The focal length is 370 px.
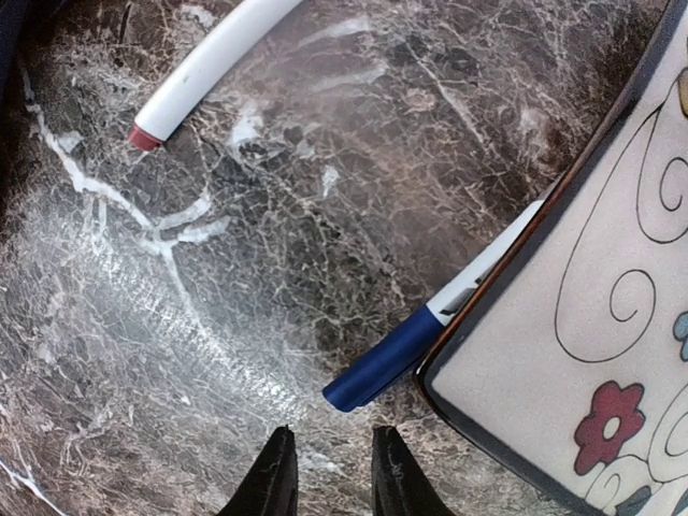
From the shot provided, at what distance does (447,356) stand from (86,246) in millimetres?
131

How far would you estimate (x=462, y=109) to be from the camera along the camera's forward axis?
0.10 metres

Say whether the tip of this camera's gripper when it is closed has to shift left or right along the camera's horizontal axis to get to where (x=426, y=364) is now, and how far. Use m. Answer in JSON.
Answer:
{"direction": "right", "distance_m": 0.024}

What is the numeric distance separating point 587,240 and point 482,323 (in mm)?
41

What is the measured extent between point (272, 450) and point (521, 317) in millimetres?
75

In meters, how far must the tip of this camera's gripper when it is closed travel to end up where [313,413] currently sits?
0.03

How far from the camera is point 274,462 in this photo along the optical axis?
0.07 meters

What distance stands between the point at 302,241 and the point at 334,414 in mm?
61

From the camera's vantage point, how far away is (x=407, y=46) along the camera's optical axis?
3.83 inches

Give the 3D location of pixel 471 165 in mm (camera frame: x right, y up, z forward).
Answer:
(41, 28, 102)

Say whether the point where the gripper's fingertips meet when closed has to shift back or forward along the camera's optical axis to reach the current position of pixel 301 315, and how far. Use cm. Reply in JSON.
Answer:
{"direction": "forward", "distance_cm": 2.1}

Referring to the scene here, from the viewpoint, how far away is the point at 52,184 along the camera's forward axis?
0.12 meters

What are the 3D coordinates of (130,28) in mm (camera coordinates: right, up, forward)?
(-75, 84, 103)

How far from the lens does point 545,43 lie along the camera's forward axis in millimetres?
92

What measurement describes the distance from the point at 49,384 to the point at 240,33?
0.566 ft

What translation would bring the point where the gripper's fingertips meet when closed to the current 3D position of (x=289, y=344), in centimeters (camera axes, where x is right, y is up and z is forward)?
(-1.5, 2.4, 2.3)

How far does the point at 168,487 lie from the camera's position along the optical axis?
0.447 ft

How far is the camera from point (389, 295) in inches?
4.37

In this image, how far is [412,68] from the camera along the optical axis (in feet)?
0.32

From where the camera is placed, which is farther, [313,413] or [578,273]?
[313,413]

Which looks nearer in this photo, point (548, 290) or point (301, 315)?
point (548, 290)

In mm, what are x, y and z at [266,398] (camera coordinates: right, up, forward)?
(-24, -49, 122)

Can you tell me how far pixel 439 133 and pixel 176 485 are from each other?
0.580 feet

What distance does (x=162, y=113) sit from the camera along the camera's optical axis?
0.320 feet
